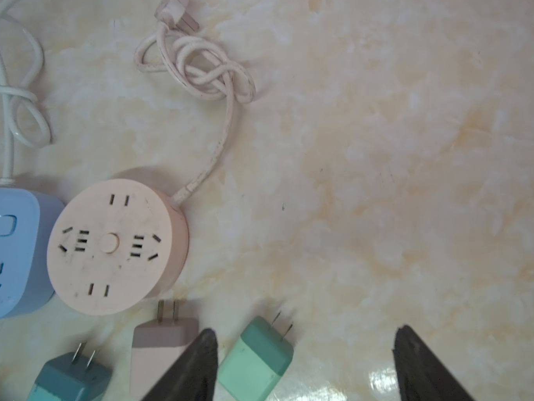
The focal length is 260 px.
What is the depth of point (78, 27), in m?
0.289
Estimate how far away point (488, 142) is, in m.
0.251
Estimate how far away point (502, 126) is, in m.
0.254
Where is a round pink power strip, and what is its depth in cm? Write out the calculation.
Position in the image: (120, 234)
Edge pixels: (90, 187), (140, 300)
Apparent span = sqrt((140 - 90)**2 + (300 - 187)**2) = 124 px
Real span ~ 9.8 cm
Depth = focal length * real span / apparent span = 260 * 9.8 / 124 = 20.5 cm
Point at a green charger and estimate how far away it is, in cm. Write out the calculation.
Position in the image: (255, 364)
Edge pixels: (235, 344), (282, 376)
Apparent span = sqrt((282 - 235)**2 + (376 - 344)**2) = 57 px
Real span ~ 4.1 cm
Depth = focal length * real span / apparent span = 260 * 4.1 / 57 = 18.7 cm
